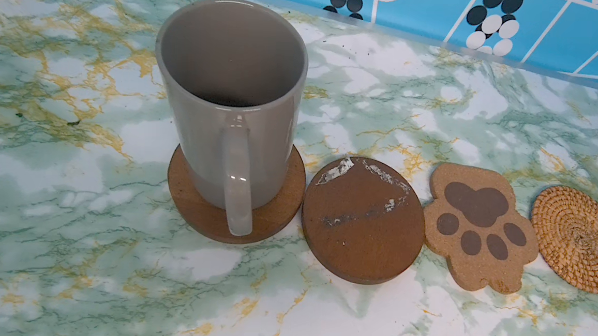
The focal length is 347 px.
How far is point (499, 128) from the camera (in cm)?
39.9
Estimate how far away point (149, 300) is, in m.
0.244
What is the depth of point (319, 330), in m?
0.261
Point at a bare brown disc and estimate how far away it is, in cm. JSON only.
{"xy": [362, 222], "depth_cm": 29.5}
